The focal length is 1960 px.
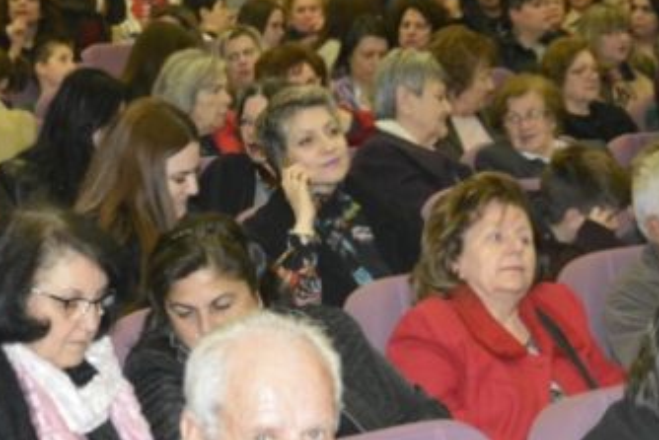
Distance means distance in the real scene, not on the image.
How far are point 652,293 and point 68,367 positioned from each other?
1510 millimetres

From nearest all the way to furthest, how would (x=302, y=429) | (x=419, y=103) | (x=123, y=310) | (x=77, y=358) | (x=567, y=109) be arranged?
(x=302, y=429) → (x=77, y=358) → (x=123, y=310) → (x=419, y=103) → (x=567, y=109)

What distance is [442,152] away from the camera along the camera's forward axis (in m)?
6.19

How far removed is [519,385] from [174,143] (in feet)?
3.48

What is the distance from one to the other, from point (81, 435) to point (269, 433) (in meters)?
0.97

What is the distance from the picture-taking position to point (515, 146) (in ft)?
20.5

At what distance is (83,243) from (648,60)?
5.75 metres

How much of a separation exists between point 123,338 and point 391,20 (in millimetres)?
5237

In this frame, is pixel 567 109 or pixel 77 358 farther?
pixel 567 109

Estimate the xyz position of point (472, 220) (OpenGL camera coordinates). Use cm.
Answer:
(28, 0, -384)

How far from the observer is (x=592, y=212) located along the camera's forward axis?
487cm

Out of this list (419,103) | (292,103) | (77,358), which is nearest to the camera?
(77,358)

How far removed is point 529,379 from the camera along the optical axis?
3.88 m

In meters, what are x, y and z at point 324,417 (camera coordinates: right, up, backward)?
(-0.01, -0.22, -2.23)

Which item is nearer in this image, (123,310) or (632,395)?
(632,395)

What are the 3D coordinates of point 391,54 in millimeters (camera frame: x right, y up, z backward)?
(187, 500, -5972)

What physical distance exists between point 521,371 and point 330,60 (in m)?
4.81

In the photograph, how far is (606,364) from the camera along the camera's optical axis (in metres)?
4.06

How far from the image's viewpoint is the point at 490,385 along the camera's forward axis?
3836 millimetres

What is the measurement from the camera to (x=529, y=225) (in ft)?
12.8

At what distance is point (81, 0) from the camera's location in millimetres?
10182

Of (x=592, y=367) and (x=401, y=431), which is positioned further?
(x=592, y=367)

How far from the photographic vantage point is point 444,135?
6516 millimetres
